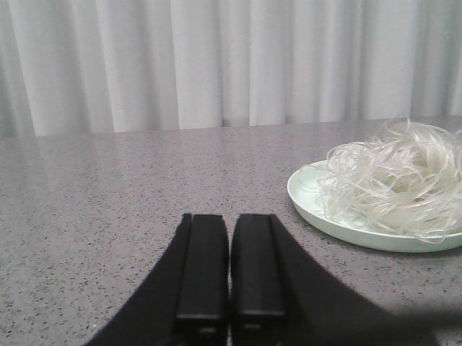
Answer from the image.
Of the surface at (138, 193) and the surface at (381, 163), the surface at (138, 193) is lower.
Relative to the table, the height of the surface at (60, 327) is 0mm.
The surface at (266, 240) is 117mm above the table.
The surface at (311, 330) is 122mm above the table.
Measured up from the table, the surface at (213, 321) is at 118mm.
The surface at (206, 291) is 119mm above the table.
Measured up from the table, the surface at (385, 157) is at 61mm.
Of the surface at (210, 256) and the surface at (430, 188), the surface at (430, 188) is lower.
